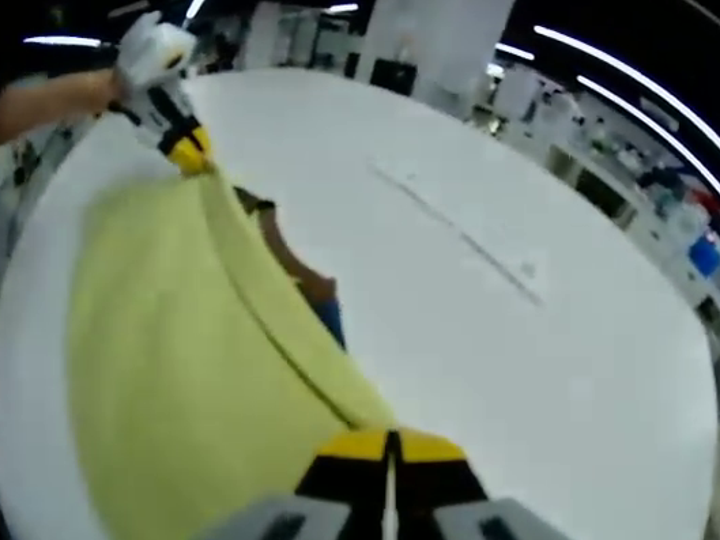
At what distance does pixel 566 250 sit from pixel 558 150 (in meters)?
1.93

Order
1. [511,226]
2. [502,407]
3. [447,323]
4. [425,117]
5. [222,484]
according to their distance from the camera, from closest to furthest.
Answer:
1. [222,484]
2. [502,407]
3. [447,323]
4. [511,226]
5. [425,117]

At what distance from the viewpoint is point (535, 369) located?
0.18 m

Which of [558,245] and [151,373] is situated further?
[558,245]

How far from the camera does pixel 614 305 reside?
0.27m

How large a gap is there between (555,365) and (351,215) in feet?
0.79

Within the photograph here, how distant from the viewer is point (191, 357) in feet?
0.47

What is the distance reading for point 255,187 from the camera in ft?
0.99

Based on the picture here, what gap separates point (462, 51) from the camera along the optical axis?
6.152 ft

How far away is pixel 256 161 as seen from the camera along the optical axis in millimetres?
352

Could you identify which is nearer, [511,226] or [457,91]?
[511,226]

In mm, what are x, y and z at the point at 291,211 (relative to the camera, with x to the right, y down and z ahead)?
(-68, -58, 276)

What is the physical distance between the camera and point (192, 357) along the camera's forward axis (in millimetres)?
145

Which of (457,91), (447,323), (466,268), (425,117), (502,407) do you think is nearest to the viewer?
(502,407)

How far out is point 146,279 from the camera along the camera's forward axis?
17.6cm

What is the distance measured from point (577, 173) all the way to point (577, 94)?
10.703ft

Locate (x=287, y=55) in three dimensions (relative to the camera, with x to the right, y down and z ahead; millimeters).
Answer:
(-1338, -3750, 3831)

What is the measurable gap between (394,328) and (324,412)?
0.08 m

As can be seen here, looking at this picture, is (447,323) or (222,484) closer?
(222,484)

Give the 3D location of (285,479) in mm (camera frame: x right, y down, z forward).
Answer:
(-39, 99, 107)

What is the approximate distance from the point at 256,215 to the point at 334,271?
0.319 feet

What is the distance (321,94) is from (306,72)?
2.428 ft

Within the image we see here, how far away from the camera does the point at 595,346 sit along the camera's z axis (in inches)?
8.37
